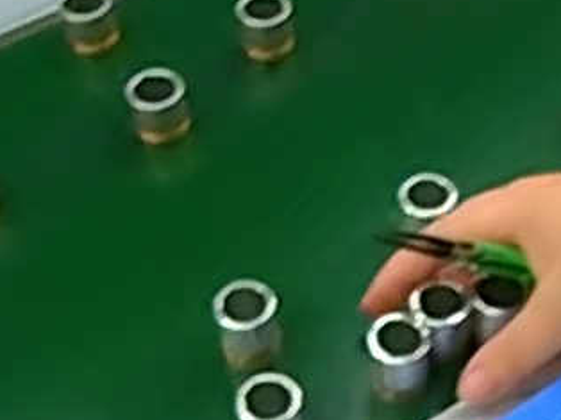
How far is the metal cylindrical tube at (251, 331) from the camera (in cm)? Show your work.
Endpoints: (246, 278), (246, 373)
Physical size ≈ 3.7 cm
Size in pixels = 373 − 278 = 95 px
Focal length ≈ 1180 px
Depth = focal length × physical size / size in pixels = 1180 × 3.7 / 95 = 46.0 cm
